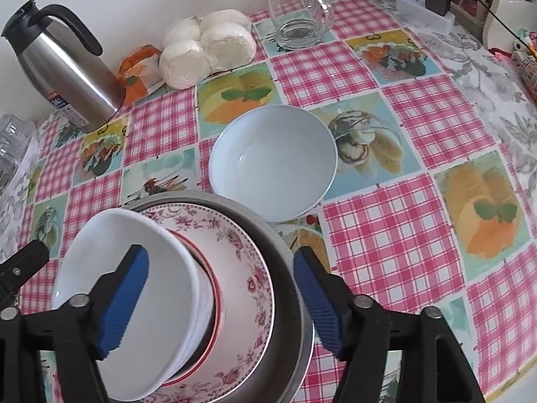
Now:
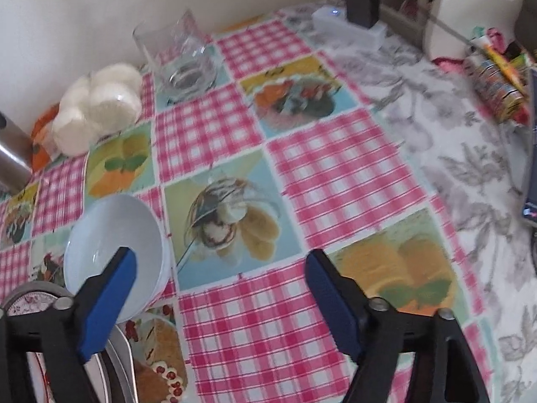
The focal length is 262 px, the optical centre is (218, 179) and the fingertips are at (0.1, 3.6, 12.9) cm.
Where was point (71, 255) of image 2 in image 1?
[216, 163]
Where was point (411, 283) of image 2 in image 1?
[493, 203]
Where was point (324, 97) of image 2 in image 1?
[416, 61]
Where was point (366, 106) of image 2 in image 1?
[448, 73]
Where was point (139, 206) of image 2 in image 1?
[300, 114]
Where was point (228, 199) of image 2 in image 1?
[358, 126]
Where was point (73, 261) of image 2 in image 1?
[219, 167]
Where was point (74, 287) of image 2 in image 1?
[222, 191]
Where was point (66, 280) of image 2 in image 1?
[213, 185]
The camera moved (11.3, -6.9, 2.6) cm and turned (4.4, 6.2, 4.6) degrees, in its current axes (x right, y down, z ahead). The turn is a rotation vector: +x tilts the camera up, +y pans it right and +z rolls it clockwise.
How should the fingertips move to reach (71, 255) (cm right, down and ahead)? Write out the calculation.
Match in image 1: (216, 163)
Lens distortion: too large to triangulate
Depth by eye ≈ 21.5 cm
Right of the camera ≈ -14.2 cm
Down from the camera ≈ 7.3 cm
Offset = (right, down, depth) - fingertips = (-14.2, 7.3, 21.5) - (0.1, 3.6, 12.9) = (-14.3, 3.7, 8.6) cm
If I closed now, would that point be between the fingertips? no
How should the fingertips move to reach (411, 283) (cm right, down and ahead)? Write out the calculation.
Match in image 1: (493, 203)
Lens distortion: too large to triangulate
Depth by eye ≈ 15.4 cm
Right of the camera ≈ 15.5 cm
Down from the camera ≈ 8.4 cm
Offset = (right, down, depth) - fingertips = (15.5, 8.4, 15.4) - (0.1, 3.6, 12.9) = (15.4, 4.8, 2.5) cm
If I closed now, would that point be between the fingertips? no
